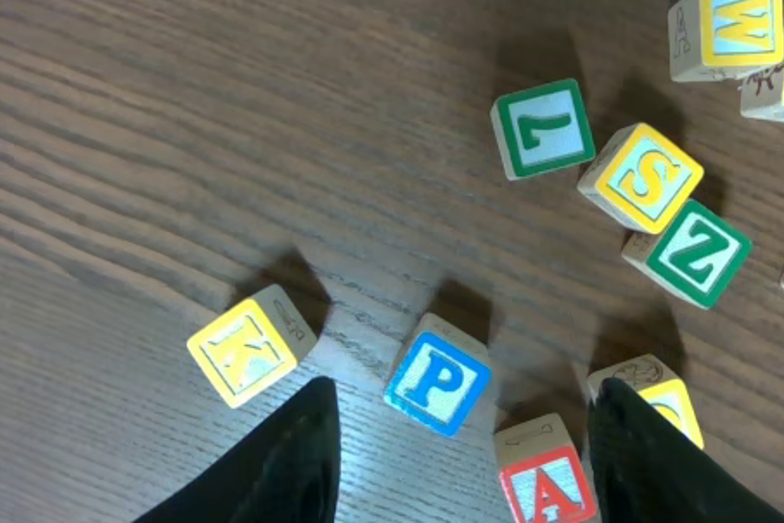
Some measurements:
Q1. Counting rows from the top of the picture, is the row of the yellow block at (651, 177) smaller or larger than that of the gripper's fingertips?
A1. smaller

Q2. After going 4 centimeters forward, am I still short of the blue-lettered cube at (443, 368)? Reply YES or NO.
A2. YES

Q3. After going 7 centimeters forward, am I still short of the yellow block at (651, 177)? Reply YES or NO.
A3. YES

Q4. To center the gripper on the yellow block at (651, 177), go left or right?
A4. right

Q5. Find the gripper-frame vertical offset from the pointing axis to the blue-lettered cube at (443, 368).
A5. down: 6.6 centimeters

